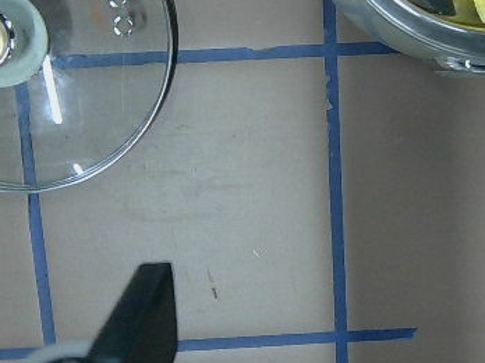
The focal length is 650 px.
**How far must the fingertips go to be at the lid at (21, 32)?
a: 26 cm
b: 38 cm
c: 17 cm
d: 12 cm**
b

